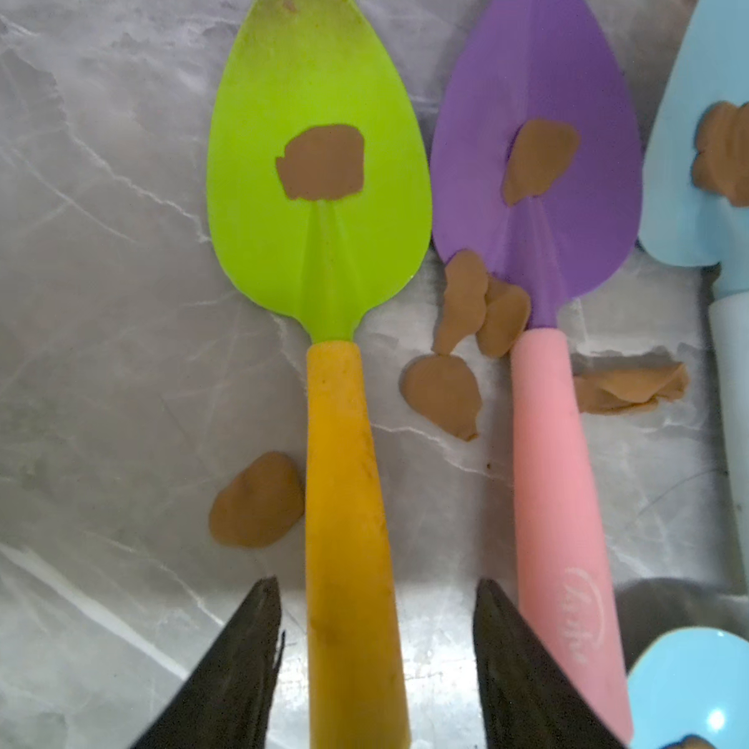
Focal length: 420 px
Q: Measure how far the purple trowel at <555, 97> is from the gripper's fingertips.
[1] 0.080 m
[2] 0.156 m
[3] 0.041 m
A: [2] 0.156 m
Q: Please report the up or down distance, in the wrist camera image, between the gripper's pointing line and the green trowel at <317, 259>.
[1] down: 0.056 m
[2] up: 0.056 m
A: [2] up: 0.056 m
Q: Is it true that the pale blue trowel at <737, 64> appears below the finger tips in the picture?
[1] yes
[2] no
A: [2] no
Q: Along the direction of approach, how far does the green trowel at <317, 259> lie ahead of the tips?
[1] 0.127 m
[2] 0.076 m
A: [2] 0.076 m
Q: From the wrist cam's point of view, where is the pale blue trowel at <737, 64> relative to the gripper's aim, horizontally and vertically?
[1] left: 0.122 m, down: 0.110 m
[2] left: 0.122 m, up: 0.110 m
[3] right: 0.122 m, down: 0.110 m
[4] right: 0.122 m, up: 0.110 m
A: [4] right: 0.122 m, up: 0.110 m
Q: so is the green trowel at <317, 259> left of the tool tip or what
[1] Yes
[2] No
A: [1] Yes
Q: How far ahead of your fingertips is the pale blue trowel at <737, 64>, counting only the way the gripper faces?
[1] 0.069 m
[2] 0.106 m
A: [2] 0.106 m
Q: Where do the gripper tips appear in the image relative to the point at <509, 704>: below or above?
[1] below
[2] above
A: [2] above
